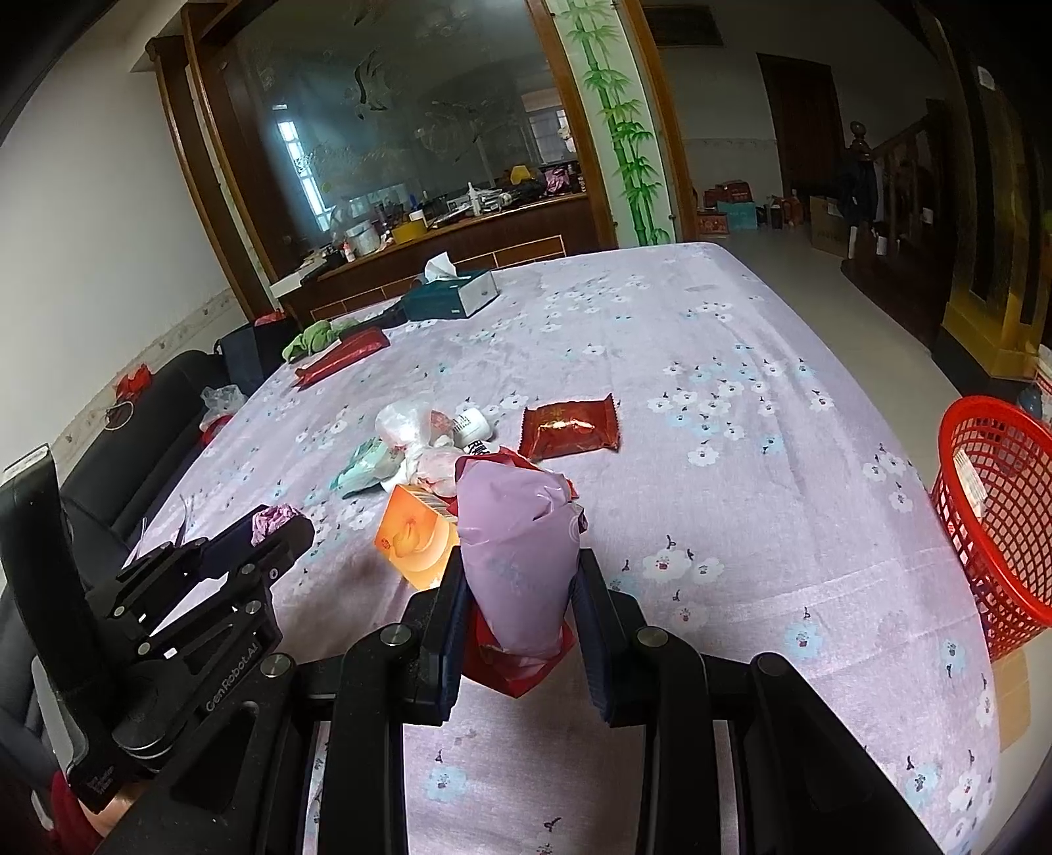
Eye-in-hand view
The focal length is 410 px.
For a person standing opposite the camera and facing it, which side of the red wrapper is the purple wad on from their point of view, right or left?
right

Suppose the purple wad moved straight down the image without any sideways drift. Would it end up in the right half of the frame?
no

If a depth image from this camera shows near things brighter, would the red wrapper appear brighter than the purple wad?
yes

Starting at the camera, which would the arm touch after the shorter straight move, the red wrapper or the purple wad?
the red wrapper

